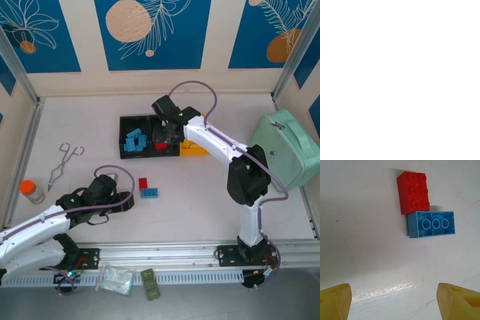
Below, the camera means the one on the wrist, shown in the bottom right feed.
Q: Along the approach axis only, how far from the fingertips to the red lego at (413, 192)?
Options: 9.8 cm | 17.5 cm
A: 9.8 cm
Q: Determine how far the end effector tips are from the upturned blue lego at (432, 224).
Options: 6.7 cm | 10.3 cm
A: 10.3 cm
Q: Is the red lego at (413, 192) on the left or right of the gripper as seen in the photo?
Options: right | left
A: right
